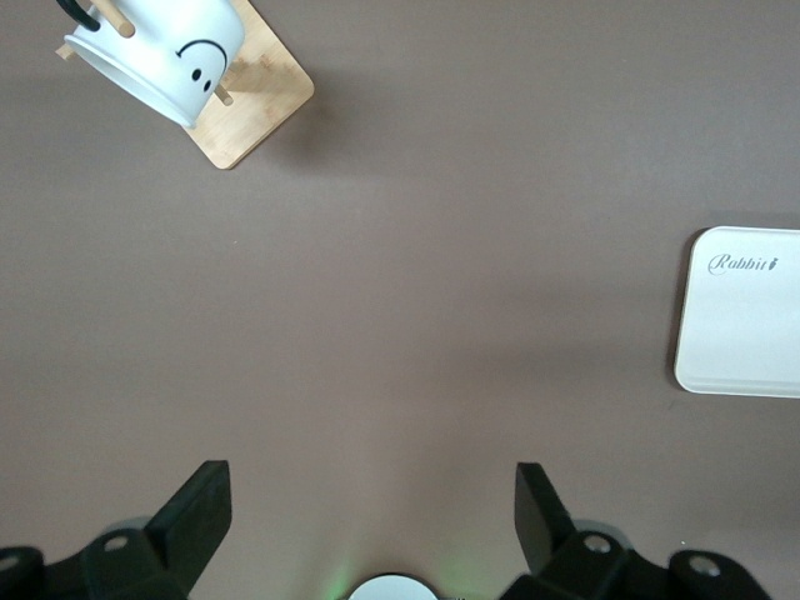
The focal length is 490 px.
Prompt: How far are the gripper fingertips from the black handle? No need to be exact.
Response: 34 centimetres

Prompt: How far are the gripper fingertips from the cup? No need to be exact.
Response: 32 centimetres

